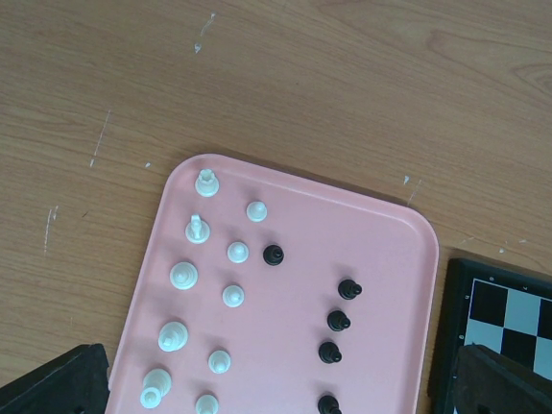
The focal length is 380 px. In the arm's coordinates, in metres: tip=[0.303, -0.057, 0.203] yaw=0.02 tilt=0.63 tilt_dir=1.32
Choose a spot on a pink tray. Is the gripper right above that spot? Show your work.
Pink tray: pixel (336, 234)
Going straight down, the gripper lands at: (232, 321)
Gap right in the image ~ 0.080 m
Gap up in the image ~ 0.066 m
Image right, in the arm's axes = (cos(yaw), sin(yaw)) = (cos(0.02), sin(0.02)) = (1.000, 0.020)
Image up, in the arm's axes = (-sin(yaw), cos(yaw)) = (-0.020, 1.000)
Move = gap right * image right + gap up * image up = 0.080 * (1.000, 0.020) + 0.066 * (-0.020, 1.000) = (0.079, 0.068) m
New position = tip + move = (0.303, -0.057) + (0.079, 0.068) = (0.382, 0.011) m
Distance to move = sqrt(0.079**2 + 0.068**2) = 0.104 m
Lined up (within 0.02 m)? 0.104 >= 0.02, so no
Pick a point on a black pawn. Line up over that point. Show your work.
Black pawn: pixel (327, 403)
Going straight down, the gripper lands at: (232, 321)
Gap right in the image ~ 0.071 m
Gap up in the image ~ -0.059 m
Image right, in the arm's axes = (cos(yaw), sin(yaw)) = (cos(0.02), sin(0.02)) = (1.000, 0.020)
Image up, in the arm's axes = (-sin(yaw), cos(yaw)) = (-0.020, 1.000)
Move = gap right * image right + gap up * image up = 0.071 * (1.000, 0.020) + (-0.059) * (-0.020, 1.000) = (0.072, -0.058) m
New position = tip + move = (0.303, -0.057) + (0.072, -0.058) = (0.375, -0.115) m
Distance to move = sqrt(0.072**2 + (-0.058)**2) = 0.092 m
Lined up already (within 0.02 m)? 0.092 >= 0.02, so no
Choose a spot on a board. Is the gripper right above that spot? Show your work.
Board: pixel (530, 319)
Going straight down, the gripper lands at: (232, 321)
Gap right in the image ~ 0.242 m
Gap up in the image ~ 0.000 m
Image right, in the arm's axes = (cos(yaw), sin(yaw)) = (cos(0.02), sin(0.02)) = (1.000, 0.020)
Image up, in the arm's axes = (-sin(yaw), cos(yaw)) = (-0.020, 1.000)
Move = gap right * image right + gap up * image up = 0.242 * (1.000, 0.020) + 0.000 * (-0.020, 1.000) = (0.242, 0.005) m
New position = tip + move = (0.303, -0.057) + (0.242, 0.005) = (0.545, -0.052) m
Distance to move = sqrt(0.242**2 + 0.005**2) = 0.242 m
Lined up (within 0.02 m)? 0.242 >= 0.02, so no
